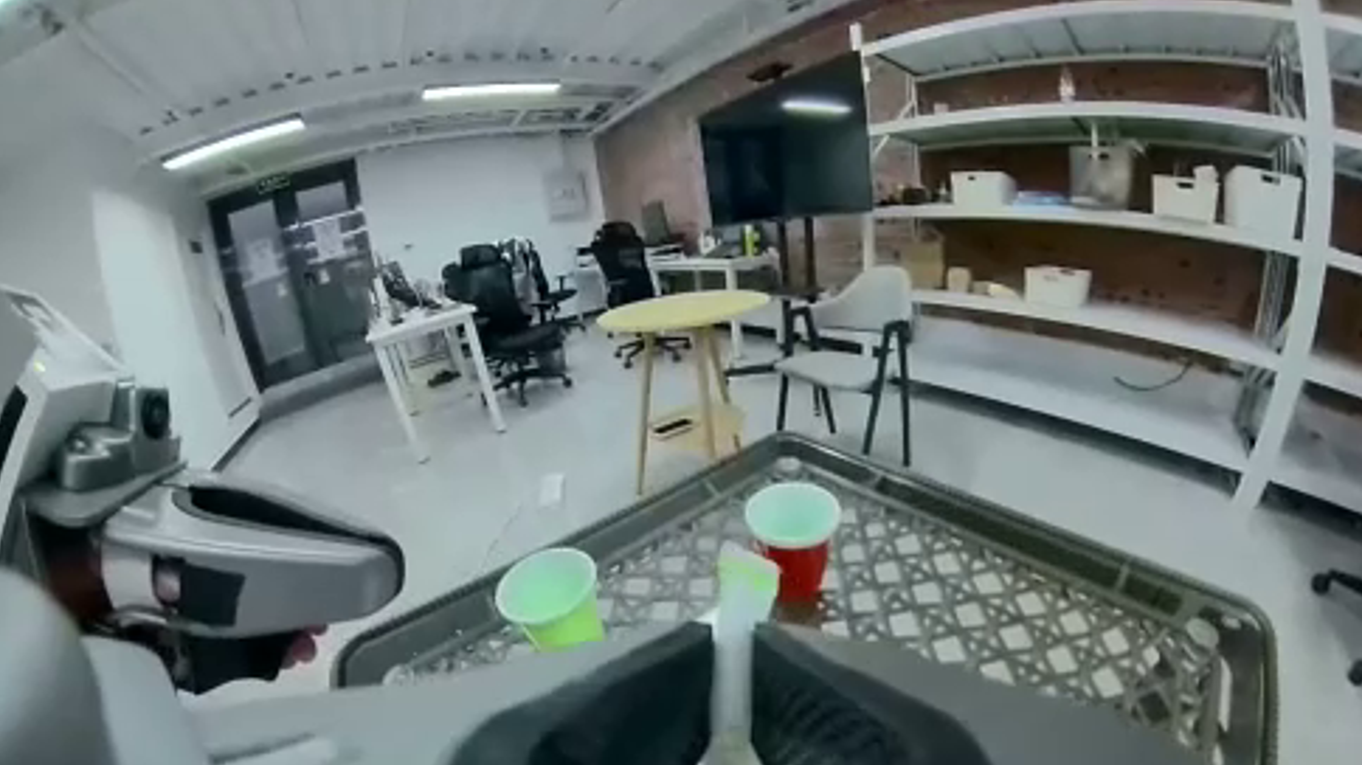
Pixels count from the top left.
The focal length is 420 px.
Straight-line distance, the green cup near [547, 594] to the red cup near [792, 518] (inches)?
approx. 8.2 in

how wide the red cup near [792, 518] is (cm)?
approx. 5.4 cm

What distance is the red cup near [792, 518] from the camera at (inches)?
approx. 13.4 in

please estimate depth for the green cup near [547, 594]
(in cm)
approx. 31.1 cm

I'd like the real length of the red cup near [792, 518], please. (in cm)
approx. 10.0 cm

